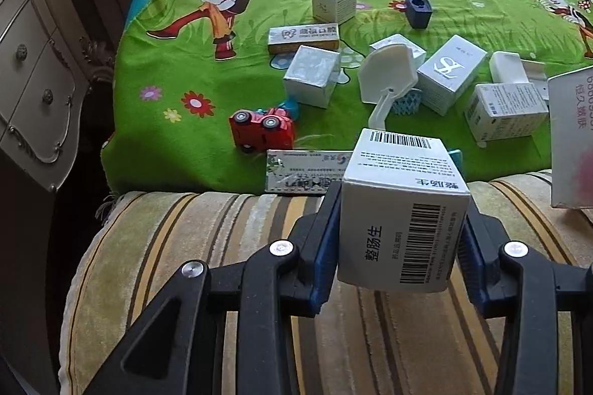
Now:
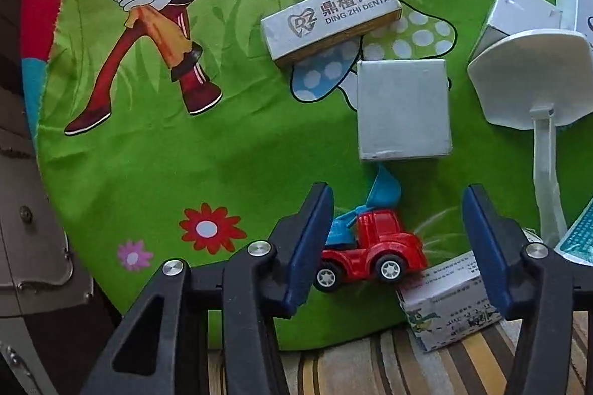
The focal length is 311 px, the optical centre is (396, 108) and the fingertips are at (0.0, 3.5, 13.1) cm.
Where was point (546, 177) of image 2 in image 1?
[374, 119]
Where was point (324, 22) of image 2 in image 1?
[298, 36]
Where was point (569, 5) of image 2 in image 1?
[436, 53]
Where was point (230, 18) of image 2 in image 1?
[255, 27]
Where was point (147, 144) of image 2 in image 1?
[188, 59]
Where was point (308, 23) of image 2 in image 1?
[291, 35]
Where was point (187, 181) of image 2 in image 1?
[198, 82]
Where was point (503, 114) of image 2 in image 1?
[370, 96]
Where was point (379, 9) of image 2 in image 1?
[326, 37]
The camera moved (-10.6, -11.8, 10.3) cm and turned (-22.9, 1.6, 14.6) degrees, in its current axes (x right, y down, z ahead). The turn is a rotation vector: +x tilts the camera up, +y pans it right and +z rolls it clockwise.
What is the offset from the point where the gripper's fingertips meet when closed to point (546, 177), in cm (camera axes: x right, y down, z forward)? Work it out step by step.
Same point in image 1: (374, 119)
Lens distortion: too large to triangulate
Depth ≈ 13.6 cm
Right of the camera ≈ 7.3 cm
Down from the camera ≈ 3.4 cm
Offset = (right, down, depth) - fingertips = (7.3, 3.4, 13.6) - (0.0, 3.5, 13.1) = (7.3, -0.1, 0.5) cm
Would the fingertips close on that exact spot? no
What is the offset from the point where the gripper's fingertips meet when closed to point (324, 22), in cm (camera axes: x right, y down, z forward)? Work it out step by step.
Same point in image 1: (298, 36)
Lens distortion: small
Without the rotation = (298, 36) rotated by (22.9, -1.6, -14.6) degrees = (234, -81)
Disparity in y = -81 - 22 = -103 px
Pixels from centre = -81 - 108 = -189 px
Depth = (focal length * move down - pixels from centre * move ahead) / disparity = (311 * (-11.8) - (-189) * 10.3) / (-103) = (-3669.8 - (-1946.7)) / (-103) = -1723.1 / (-103) = 16.7 cm
Right of the camera ≈ -4.0 cm
Down from the camera ≈ -4.8 cm
Offset = (right, down, depth) - fingertips = (-4.0, -4.8, 16.7) - (0.0, 3.5, 13.1) = (-4.0, -8.3, 3.6) cm
Would the fingertips close on that exact spot? no
